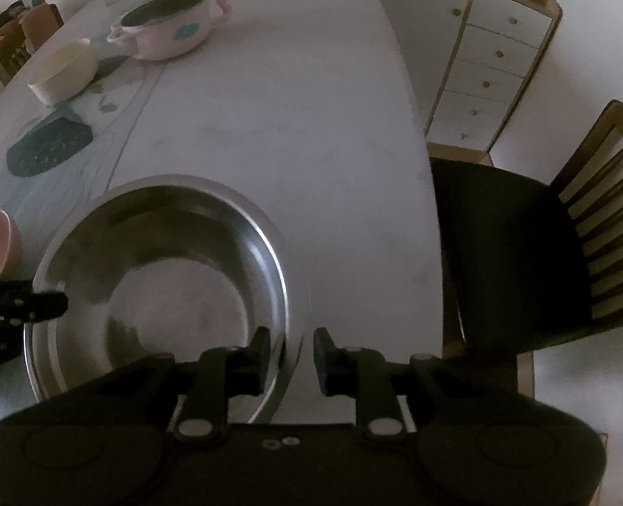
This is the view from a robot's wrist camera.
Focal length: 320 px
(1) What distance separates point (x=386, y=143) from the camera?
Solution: 11.0 in
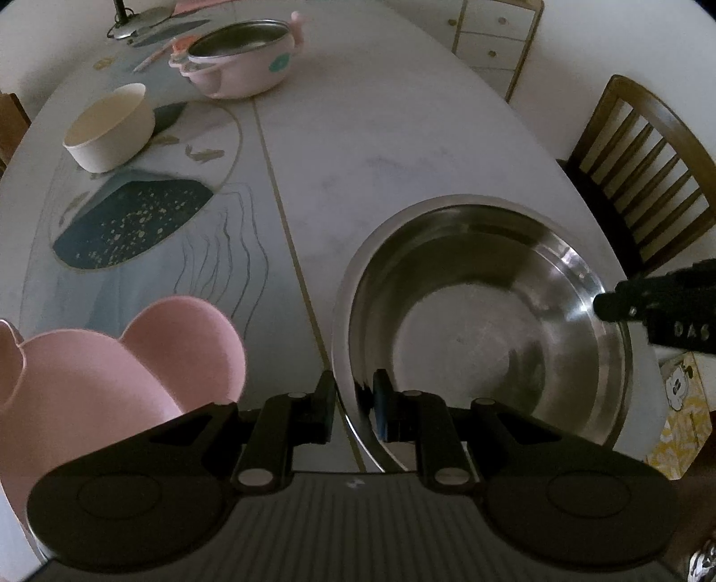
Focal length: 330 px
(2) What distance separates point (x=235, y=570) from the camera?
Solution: 1.4 in
